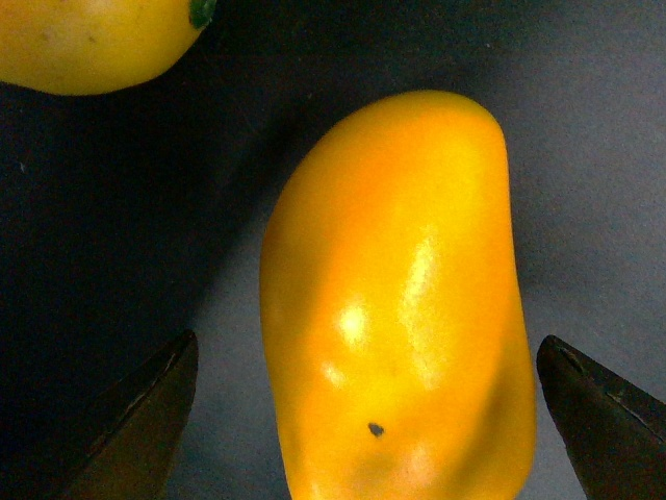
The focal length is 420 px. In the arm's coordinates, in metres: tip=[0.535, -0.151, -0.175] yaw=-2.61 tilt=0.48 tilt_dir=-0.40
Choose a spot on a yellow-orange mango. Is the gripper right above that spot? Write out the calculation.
Yellow-orange mango: at (400, 303)
Where the gripper would land: (365, 347)
Offset right in the picture ≈ 0.012 m
Offset up in the picture ≈ 0.018 m
Picture right, in the arm's axes = (cos(yaw), sin(yaw)) = (cos(-2.61), sin(-2.61)) = (-0.862, -0.507)
Picture up, in the arm's axes = (-sin(yaw), cos(yaw)) = (0.507, -0.862)
Move = offset right × picture right + offset up × picture up = 0.012 × (-0.862, -0.507) + 0.018 × (0.507, -0.862) = (-0.001, -0.022) m
Target = tip + move = (0.535, -0.151) + (-0.001, -0.022) = (0.534, -0.173) m
Length of the move = √((-0.001)² + (-0.022)²) = 0.022 m
Lined up (within 0.02 m)? 0.022 ≥ 0.02, so no
